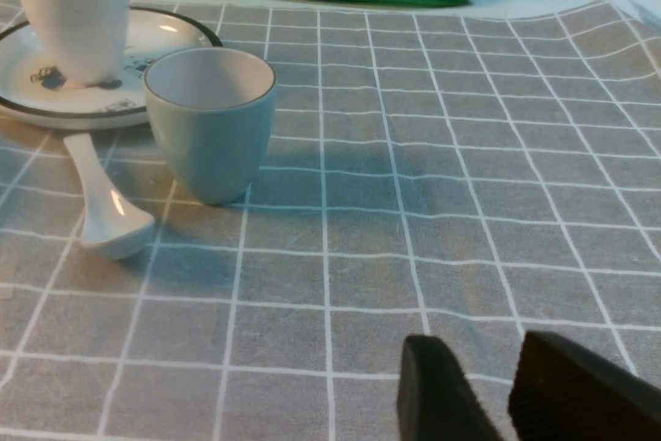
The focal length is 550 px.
[request] Would the cup survive a crop that discards the right half of the image?
[reply] Yes
[request] If the camera pans left, does the plate @ (x=20, y=83) leave the frame earlier or later than whatever is at the centre right now?
[reply] Later
[request] Which half of the photo should I crop off to keep the cup, right or left?
[reply] Right
[request] If the centre marker had to be moved to sit on the plate @ (x=20, y=83), should the marker go right or left?
[reply] Left
